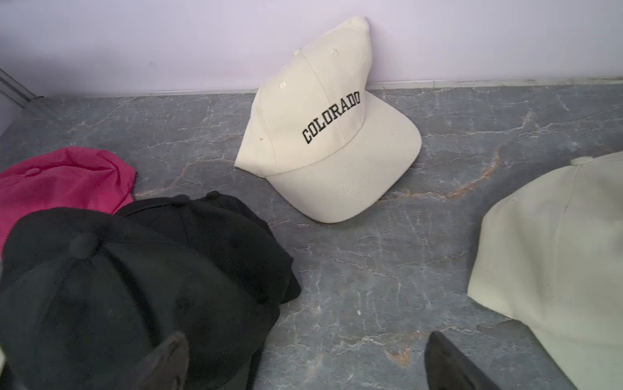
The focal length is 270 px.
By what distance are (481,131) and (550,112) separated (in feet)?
0.251

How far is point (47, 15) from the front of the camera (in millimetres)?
421

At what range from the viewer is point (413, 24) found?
0.318 meters

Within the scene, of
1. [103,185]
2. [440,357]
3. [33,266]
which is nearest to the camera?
[440,357]

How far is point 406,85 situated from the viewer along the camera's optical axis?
37.5cm

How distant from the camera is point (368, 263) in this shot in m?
0.278

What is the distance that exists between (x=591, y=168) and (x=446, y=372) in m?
0.278

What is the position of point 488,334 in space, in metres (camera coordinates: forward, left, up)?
(0.233, -0.148, -0.109)

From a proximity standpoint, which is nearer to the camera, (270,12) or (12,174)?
(270,12)

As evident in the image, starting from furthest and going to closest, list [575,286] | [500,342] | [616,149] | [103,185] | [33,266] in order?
1. [103,185]
2. [616,149]
3. [500,342]
4. [575,286]
5. [33,266]

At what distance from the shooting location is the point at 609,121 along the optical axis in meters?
0.298

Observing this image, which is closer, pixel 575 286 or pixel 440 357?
pixel 440 357

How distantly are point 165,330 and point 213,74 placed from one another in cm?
38.8

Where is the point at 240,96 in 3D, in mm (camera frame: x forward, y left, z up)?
(440, 117, 149)

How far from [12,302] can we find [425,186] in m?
0.342

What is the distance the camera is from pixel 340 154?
12.56 inches

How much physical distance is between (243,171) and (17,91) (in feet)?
2.074

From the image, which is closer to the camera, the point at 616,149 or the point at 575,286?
the point at 575,286

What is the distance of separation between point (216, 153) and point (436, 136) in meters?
0.295

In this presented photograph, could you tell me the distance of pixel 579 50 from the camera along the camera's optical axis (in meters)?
0.304

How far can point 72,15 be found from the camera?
0.413 metres

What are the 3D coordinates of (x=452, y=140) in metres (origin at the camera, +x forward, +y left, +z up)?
(0.323, -0.164, 0.059)

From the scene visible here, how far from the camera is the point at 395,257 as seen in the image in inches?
10.85
